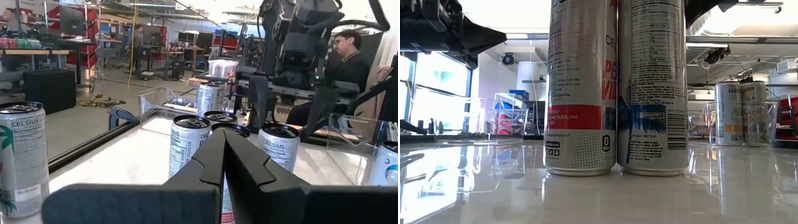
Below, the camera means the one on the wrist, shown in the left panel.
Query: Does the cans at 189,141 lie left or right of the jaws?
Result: left
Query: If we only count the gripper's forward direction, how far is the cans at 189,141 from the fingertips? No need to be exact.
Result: 17 cm
